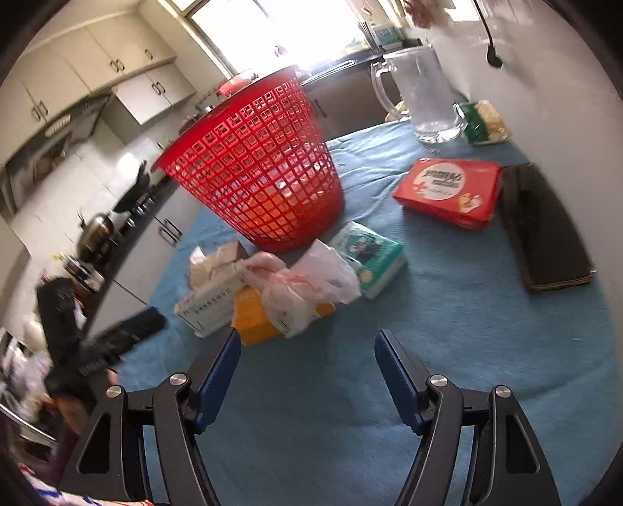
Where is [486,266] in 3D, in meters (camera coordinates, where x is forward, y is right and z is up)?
(0.157, 0.147, 0.002)

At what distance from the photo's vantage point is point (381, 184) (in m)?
0.286

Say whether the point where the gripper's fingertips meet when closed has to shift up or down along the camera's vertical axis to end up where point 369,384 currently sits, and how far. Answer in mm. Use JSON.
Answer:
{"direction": "down", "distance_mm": 47}

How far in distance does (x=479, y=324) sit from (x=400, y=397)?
4.23 inches

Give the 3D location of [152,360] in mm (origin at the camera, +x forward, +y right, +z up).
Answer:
(309, -253, -148)

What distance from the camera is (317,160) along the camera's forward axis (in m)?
0.232

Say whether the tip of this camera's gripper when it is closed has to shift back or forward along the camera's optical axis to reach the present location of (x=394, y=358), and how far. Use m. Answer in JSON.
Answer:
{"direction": "back", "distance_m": 0.042}

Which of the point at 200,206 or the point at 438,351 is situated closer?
the point at 438,351

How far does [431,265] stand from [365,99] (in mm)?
1255

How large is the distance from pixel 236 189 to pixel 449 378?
0.236 meters

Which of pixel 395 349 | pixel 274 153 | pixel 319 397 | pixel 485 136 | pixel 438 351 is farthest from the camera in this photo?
pixel 485 136

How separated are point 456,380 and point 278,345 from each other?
157 mm

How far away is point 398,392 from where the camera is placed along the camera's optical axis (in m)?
0.079

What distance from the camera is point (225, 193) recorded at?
0.215m

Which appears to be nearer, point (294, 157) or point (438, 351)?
point (438, 351)

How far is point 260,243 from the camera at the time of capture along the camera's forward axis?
29.0cm

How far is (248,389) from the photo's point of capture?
201mm

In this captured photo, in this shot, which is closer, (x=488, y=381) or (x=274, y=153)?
(x=488, y=381)

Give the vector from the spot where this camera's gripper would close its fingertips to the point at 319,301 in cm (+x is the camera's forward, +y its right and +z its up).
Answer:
(3.3, 0.7, 1.5)

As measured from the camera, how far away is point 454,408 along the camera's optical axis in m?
0.056

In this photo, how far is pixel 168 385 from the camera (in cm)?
6.8

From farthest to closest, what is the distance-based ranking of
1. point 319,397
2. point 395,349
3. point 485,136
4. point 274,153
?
1. point 485,136
2. point 274,153
3. point 319,397
4. point 395,349

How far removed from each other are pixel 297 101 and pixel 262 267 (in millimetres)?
161

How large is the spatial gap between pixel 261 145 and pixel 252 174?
0.028 metres

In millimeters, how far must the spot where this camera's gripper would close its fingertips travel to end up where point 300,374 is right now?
79

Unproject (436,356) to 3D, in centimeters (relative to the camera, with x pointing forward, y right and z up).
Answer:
(14.2, 9.0, -6.1)

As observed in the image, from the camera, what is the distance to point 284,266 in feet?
0.677
